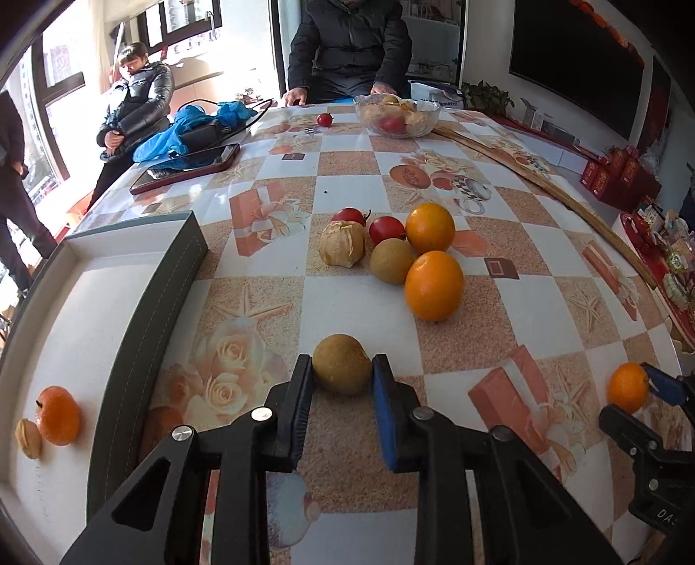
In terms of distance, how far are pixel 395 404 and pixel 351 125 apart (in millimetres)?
398

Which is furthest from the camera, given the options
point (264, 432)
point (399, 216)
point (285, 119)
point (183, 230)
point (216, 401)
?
point (285, 119)

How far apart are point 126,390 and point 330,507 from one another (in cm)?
11.0

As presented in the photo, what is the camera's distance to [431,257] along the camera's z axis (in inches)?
5.11

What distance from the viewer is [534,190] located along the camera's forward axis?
24.4cm

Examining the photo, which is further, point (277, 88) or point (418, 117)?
point (277, 88)

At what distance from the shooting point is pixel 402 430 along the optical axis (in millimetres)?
73

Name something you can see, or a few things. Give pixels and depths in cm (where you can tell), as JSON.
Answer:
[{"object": "phone", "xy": [186, 168], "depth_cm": 27.4}, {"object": "table", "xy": [348, 183], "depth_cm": 23.2}, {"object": "brown round fruit", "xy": [342, 364], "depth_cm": 10.7}, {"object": "lone tomato", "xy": [325, 120], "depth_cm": 33.5}, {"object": "small mandarin", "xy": [57, 416]}, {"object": "husked physalis", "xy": [342, 242], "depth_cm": 15.0}]

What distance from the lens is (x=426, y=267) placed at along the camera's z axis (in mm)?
127

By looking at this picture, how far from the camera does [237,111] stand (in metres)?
0.351

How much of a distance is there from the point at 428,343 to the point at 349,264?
6.5 centimetres

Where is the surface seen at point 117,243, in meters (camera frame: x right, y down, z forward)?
(-0.204, -0.049, 0.176)

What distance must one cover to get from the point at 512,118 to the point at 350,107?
79.91 inches

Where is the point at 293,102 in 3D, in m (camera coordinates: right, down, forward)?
(-0.193, -0.785, 0.862)

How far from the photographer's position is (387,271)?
14.7cm

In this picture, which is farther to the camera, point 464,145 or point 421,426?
point 464,145

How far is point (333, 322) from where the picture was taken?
0.144m

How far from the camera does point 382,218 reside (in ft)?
0.552
